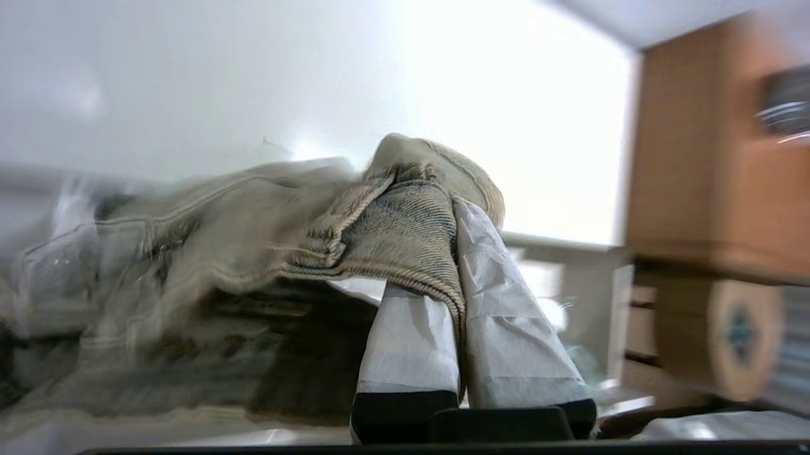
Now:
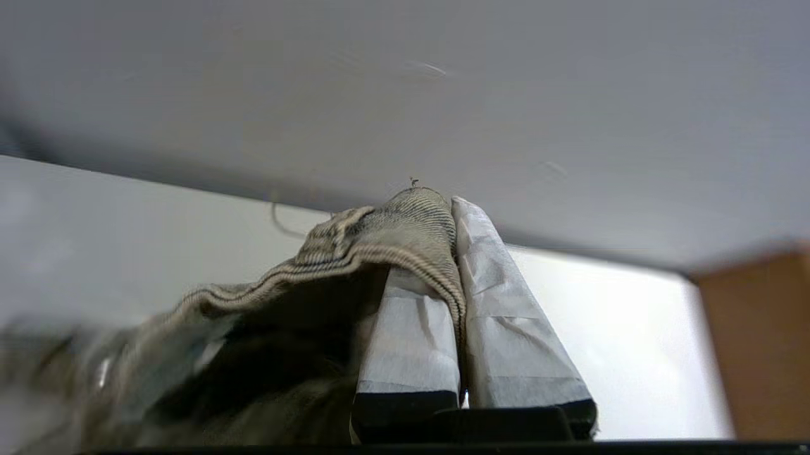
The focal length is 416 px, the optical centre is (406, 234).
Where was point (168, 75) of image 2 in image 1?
out of view
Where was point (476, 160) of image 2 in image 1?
out of view
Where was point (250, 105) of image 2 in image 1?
out of view
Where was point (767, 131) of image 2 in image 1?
out of view
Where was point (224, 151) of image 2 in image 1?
out of view
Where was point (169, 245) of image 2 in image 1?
out of view
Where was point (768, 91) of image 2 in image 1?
out of view
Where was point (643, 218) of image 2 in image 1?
out of view
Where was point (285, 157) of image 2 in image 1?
out of view
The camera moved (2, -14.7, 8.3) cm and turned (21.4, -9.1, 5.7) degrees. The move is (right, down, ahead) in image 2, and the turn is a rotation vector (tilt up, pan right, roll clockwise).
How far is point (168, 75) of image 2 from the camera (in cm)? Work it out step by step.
In image 1: out of view, so can't triangulate
Estimated depth ≈ 32.1 cm
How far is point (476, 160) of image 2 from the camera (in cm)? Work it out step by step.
In image 1: out of view, so can't triangulate
Estimated depth ≈ 38.6 cm
